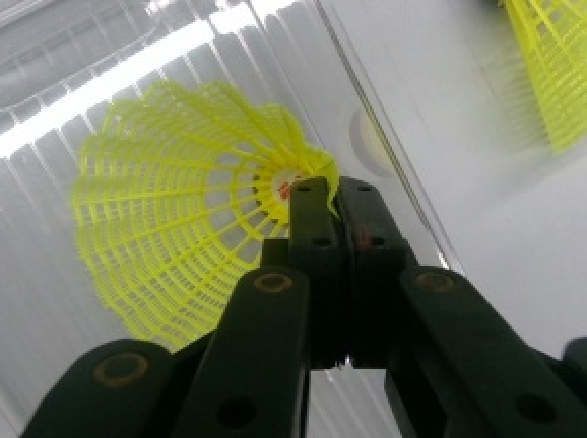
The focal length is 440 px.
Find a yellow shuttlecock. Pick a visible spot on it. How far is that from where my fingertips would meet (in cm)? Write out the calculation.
Where the fingertips would meet: at (326, 224), depth ≈ 10.8 cm
Yellow shuttlecock: at (193, 159), depth ≈ 16.3 cm
Forward = object depth - fingertip depth = 16.3 - 10.8 = 5.5 cm
Right of the fingertips ≈ -4.7 cm
Down from the fingertips ≈ -2.7 cm
Straight-line distance = √(forward² + right² + down²) = √(5.5² + (-4.7)² + (-2.7)²) = 7.7 cm
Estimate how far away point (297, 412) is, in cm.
5.5
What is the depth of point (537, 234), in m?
0.20
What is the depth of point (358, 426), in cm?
17.0
